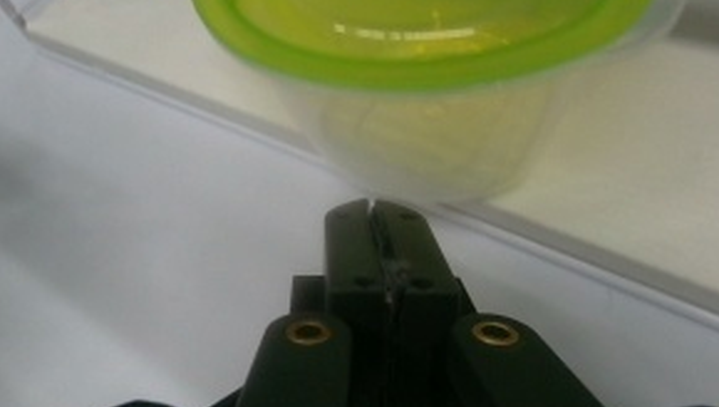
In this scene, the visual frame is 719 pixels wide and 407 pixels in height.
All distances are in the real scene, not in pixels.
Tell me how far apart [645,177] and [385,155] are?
2.80 inches

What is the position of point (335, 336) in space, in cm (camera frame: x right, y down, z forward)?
(-0.3, 1.8, 7.3)

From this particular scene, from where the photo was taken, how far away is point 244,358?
151mm

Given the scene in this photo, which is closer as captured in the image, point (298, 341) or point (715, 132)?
point (298, 341)

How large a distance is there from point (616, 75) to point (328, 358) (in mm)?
144

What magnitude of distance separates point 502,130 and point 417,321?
96mm

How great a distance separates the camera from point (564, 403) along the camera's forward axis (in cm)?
6.2

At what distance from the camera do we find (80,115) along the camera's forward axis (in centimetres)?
22.5

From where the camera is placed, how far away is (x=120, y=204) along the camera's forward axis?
19.2 centimetres

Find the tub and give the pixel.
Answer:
[437,38]

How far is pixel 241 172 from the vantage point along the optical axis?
19.1 centimetres

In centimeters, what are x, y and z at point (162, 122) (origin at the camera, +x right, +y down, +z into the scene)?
(-8.0, -3.2, 21.3)

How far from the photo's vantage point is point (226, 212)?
0.182m

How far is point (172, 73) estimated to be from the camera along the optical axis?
209 millimetres

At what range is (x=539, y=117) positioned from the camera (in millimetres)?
165

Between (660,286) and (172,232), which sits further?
(172,232)

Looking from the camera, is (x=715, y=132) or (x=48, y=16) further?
(x=48, y=16)

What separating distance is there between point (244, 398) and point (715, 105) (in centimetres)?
15.8
